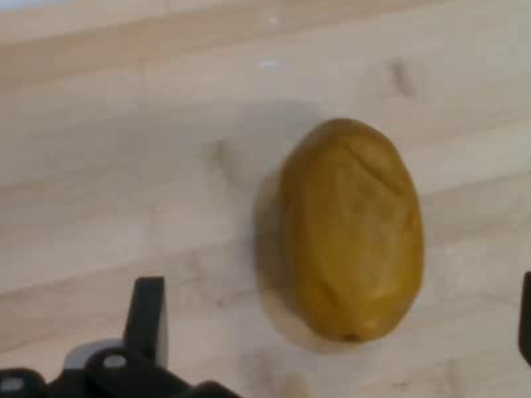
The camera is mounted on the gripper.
If the picture stays fixed, which way must the frame move to put the brownish-yellow potato in the centre, right or left?
Options: right | left
right
To blur out the brownish-yellow potato for privacy, which half of the image should I blur, left or right?
Options: right | left
right
